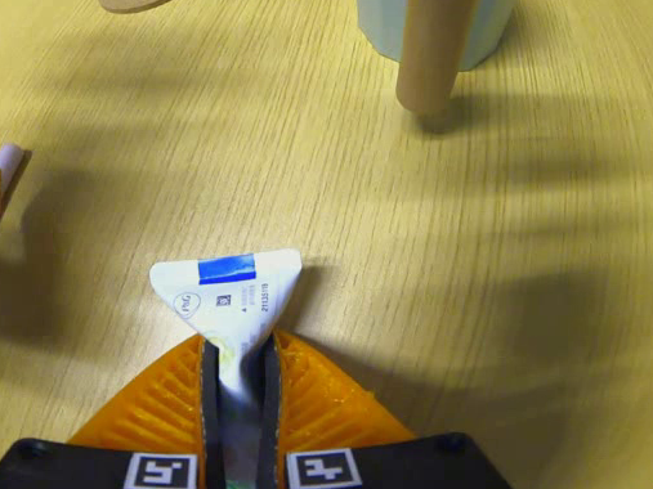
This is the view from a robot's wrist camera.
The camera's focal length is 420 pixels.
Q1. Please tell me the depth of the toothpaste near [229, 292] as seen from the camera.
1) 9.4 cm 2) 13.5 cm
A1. 2) 13.5 cm

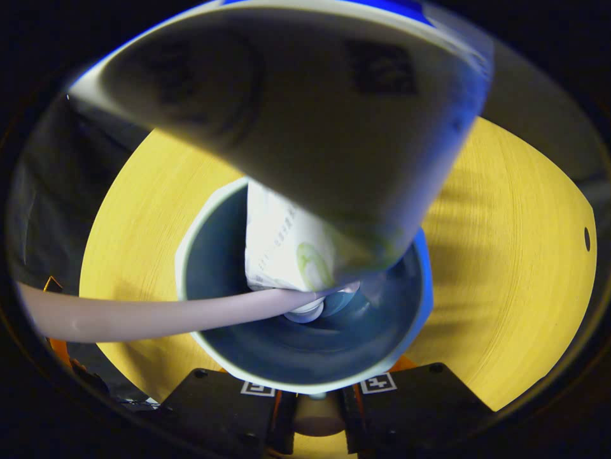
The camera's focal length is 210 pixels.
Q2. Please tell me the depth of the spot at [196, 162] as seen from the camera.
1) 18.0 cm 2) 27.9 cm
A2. 2) 27.9 cm

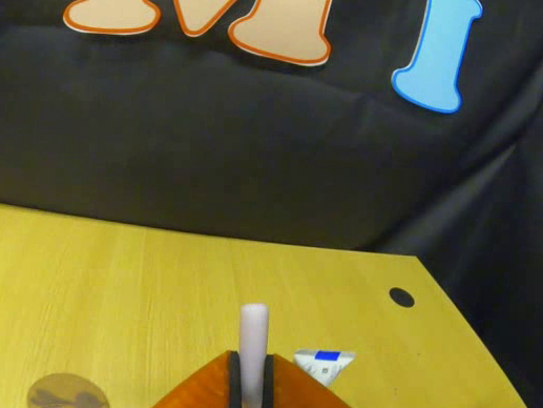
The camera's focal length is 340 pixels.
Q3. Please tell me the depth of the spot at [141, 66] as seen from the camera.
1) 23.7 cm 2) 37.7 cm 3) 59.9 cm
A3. 2) 37.7 cm

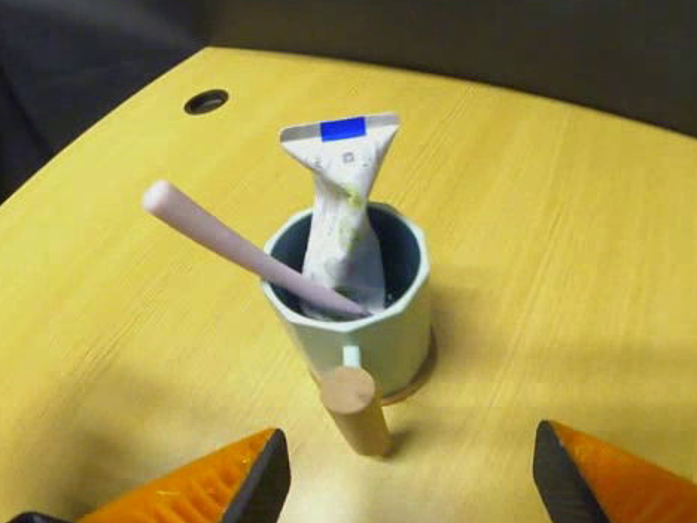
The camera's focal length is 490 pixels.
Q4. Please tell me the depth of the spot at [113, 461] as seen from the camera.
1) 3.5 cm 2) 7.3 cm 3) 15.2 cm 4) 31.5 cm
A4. 4) 31.5 cm

